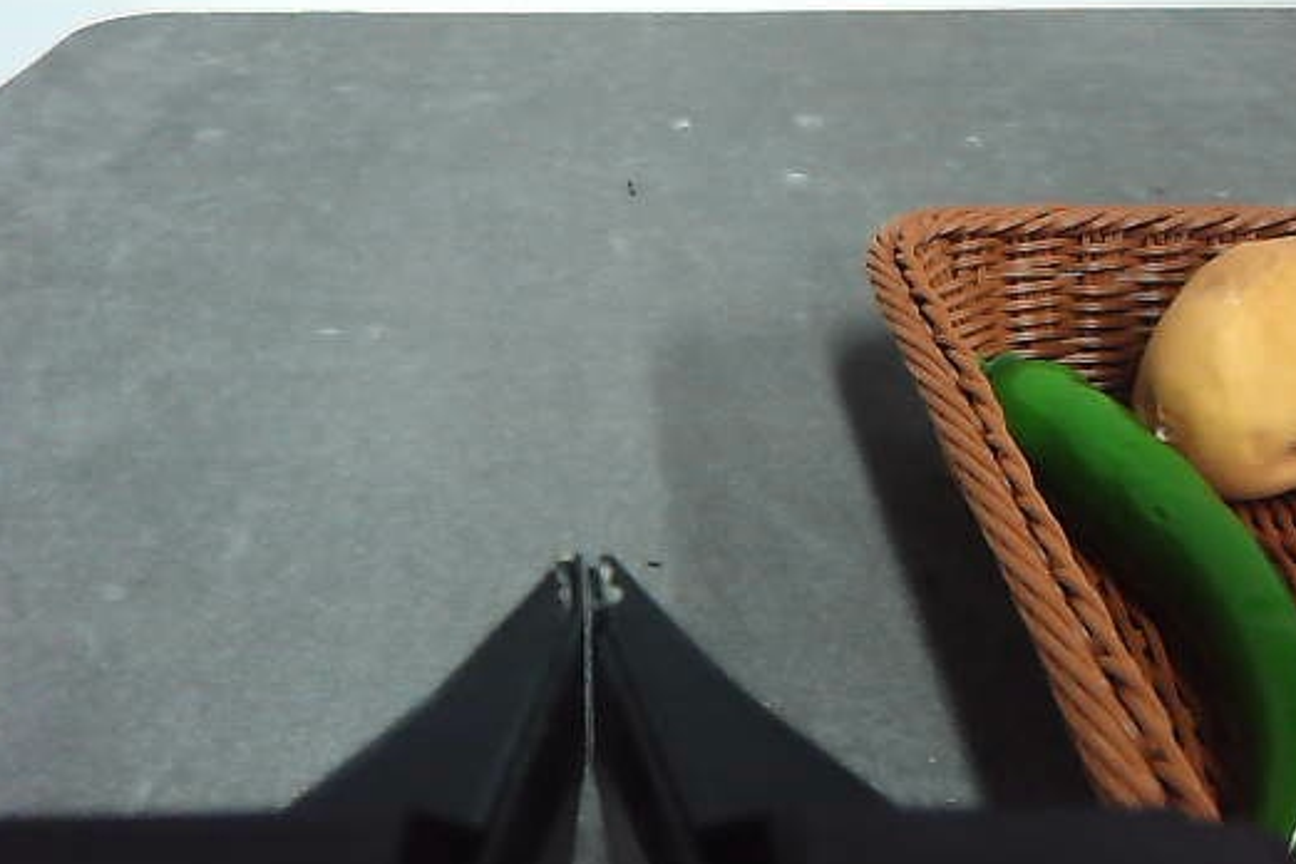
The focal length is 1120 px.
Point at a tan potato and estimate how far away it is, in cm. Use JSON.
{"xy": [1250, 378], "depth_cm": 27.9}
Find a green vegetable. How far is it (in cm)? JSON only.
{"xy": [1133, 500], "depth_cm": 26.8}
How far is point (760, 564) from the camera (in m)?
0.306
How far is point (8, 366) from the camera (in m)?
0.385
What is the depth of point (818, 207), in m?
0.491
